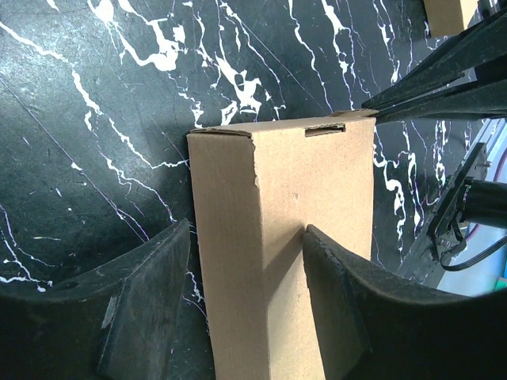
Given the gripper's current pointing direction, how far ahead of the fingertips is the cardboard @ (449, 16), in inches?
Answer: 9 in.
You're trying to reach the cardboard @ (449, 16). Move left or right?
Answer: Right.
